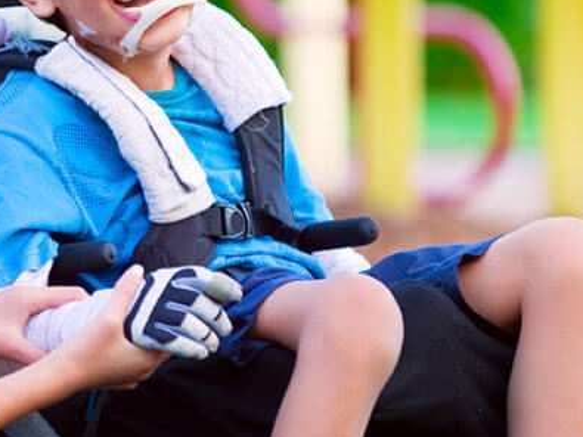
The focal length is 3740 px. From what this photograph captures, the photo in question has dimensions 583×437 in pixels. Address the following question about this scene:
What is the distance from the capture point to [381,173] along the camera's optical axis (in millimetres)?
16255

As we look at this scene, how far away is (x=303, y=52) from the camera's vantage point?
57.9 feet

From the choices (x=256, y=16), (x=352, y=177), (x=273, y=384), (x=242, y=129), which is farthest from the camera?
(x=352, y=177)

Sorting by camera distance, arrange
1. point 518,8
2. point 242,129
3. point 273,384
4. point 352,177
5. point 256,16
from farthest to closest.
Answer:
point 518,8 > point 352,177 > point 256,16 > point 242,129 > point 273,384

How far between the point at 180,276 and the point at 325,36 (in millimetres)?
13213

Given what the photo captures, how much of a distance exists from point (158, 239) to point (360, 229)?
284 mm

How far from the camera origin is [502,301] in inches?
170

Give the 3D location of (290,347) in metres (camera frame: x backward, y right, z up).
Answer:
(-4.16, 0.00, -0.14)

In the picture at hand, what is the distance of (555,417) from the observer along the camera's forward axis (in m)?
4.13

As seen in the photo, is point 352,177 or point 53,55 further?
point 352,177

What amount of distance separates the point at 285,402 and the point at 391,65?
12129 mm

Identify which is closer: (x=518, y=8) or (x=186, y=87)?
(x=186, y=87)

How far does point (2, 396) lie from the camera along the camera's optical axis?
384 cm

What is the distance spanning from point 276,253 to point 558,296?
0.71 meters

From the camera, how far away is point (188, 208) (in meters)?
4.69

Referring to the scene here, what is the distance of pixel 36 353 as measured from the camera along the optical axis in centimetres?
411

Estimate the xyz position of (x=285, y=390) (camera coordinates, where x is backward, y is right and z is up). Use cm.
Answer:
(-412, -1, -19)

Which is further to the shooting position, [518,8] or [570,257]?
[518,8]

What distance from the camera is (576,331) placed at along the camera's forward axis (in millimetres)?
4177

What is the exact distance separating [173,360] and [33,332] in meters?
0.20

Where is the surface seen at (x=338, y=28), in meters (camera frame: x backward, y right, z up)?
(-16.86, 0.21, 0.85)

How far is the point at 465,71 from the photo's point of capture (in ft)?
132

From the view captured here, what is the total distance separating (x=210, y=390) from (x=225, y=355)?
48 mm
